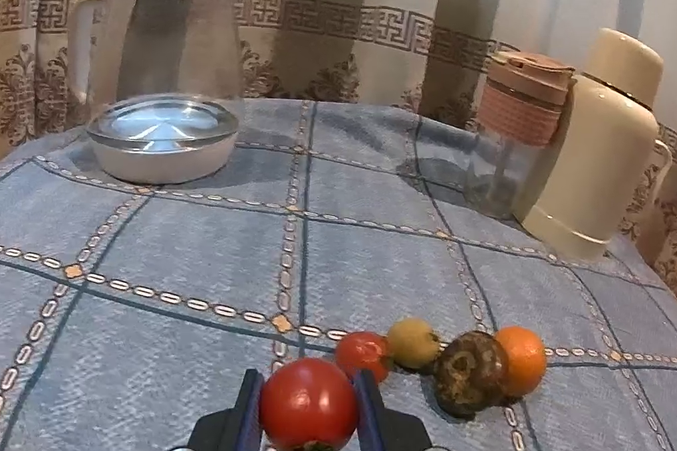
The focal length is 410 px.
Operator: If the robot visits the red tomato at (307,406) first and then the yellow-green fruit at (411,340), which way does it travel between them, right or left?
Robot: Right.
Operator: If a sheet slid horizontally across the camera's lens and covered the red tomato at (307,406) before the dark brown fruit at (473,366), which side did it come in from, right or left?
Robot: Left.
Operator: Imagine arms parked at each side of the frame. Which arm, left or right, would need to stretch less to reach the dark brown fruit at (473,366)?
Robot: Right.
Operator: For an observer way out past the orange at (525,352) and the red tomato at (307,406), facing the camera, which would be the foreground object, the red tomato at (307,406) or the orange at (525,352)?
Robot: The orange.
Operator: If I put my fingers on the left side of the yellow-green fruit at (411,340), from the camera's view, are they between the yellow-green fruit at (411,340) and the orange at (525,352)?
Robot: No.
